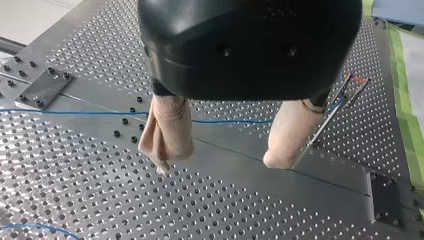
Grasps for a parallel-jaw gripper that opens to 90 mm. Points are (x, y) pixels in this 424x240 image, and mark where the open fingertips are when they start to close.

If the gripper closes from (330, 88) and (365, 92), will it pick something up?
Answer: Yes

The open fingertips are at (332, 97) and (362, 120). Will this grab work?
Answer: No

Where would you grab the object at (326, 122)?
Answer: [[326, 87], [369, 94]]

